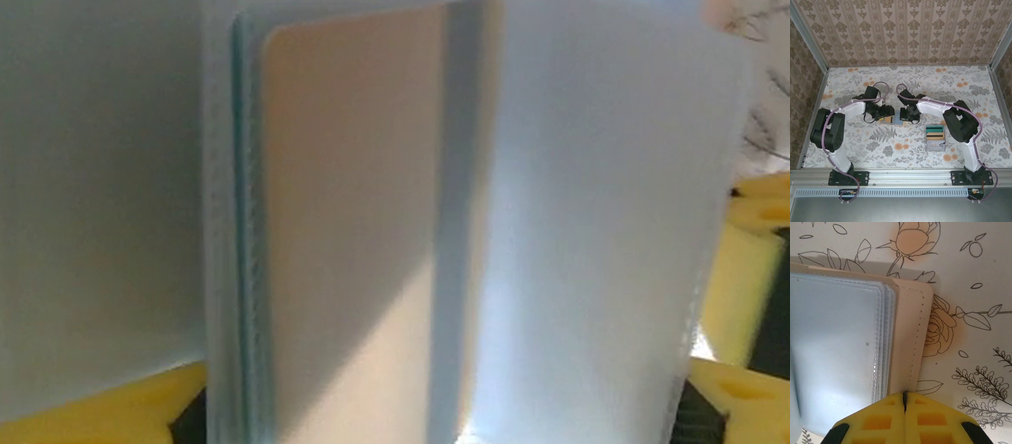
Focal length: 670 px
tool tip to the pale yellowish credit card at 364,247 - 2.3 cm
